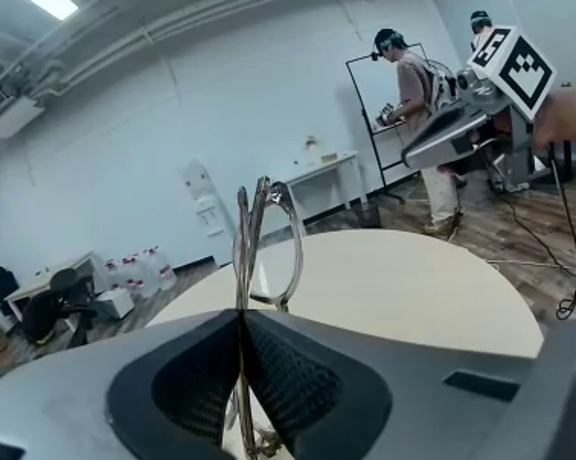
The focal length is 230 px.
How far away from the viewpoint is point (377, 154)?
263.2cm

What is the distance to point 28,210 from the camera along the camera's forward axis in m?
2.04

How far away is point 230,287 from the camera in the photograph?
2.561 feet

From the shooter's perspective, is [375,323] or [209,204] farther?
[209,204]

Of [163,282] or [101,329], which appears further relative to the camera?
[163,282]

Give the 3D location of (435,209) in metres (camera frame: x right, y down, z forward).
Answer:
(1.240, -0.142, 1.857)

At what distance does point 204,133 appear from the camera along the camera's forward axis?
2363 millimetres

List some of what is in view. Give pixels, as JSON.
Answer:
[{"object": "glasses", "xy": [267, 233]}]

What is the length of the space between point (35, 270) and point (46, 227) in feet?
2.88

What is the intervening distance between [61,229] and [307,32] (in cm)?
423.3

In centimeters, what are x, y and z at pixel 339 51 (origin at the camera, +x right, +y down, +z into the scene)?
(74.5, -218.7, 241.4)

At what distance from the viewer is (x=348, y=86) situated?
2.58m

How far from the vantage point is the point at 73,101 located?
182.1cm

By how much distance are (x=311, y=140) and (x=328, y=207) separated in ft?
2.89

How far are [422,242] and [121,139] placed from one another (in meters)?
2.99

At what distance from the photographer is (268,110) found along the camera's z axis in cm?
245.7

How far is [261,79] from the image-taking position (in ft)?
7.64
